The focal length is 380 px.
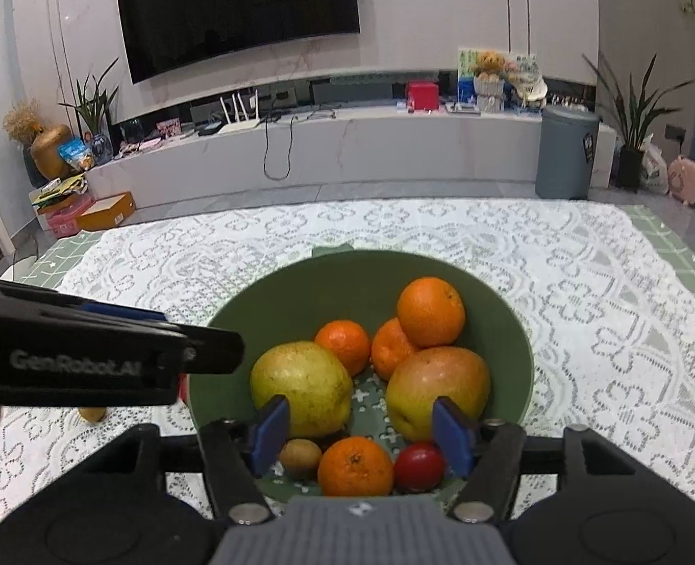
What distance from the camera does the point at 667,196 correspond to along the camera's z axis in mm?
1488

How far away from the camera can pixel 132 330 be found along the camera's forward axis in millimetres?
85

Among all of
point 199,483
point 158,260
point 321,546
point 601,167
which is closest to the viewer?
point 321,546

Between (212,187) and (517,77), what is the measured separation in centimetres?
158.8

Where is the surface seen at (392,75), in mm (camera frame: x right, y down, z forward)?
(212, -1033, 1696)

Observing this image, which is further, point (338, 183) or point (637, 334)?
point (338, 183)

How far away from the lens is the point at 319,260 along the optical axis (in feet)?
0.948

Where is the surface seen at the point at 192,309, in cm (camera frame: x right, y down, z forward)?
(-17.1, 2.7, 39.7)

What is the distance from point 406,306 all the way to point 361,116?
154.5 cm

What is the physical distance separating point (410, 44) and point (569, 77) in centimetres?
82.4

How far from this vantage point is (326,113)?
66.26 inches

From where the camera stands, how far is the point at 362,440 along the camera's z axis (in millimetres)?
212

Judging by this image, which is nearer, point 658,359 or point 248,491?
point 248,491

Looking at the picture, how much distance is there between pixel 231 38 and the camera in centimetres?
152.2

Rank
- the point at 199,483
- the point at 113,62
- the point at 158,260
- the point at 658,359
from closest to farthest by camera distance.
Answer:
the point at 199,483
the point at 658,359
the point at 158,260
the point at 113,62

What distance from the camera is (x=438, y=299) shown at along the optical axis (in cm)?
24.1

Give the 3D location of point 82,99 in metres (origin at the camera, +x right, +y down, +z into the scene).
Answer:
(-1.567, -1.113, 1.667)

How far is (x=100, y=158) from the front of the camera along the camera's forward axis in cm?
182.0

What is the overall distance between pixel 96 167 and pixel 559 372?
2.363 m

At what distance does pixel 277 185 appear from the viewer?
5.849 feet

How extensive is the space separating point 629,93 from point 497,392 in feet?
6.666

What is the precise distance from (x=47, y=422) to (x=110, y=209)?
183.0 centimetres

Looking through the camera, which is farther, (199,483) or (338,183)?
(338,183)
